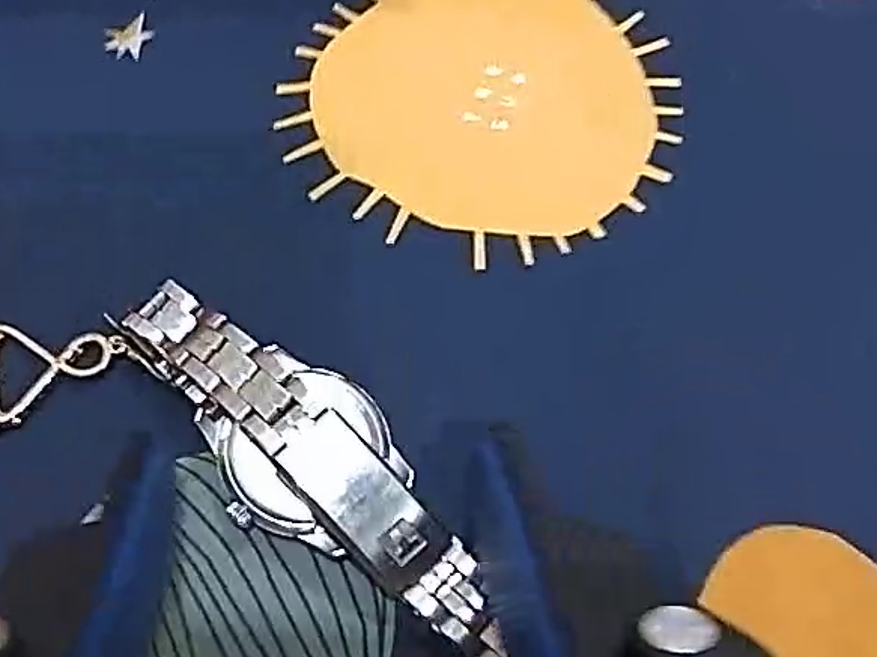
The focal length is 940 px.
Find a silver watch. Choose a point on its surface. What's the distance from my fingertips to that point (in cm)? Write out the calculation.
Where the fingertips would meet: at (333, 486), depth ≈ 12.9 cm
Silver watch: at (307, 466), depth ≈ 12.1 cm
Ahead = object depth - fingertip depth = 12.1 - 12.9 = -0.8 cm
Right of the fingertips ≈ -0.4 cm
Down from the fingertips ≈ -0.5 cm
Distance = √(ahead² + right² + down²) = √((-0.8)² + (-0.4)² + (-0.5)²) = 1.0 cm
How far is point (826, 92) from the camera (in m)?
0.155
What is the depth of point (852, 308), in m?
0.132
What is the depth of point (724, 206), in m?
0.144
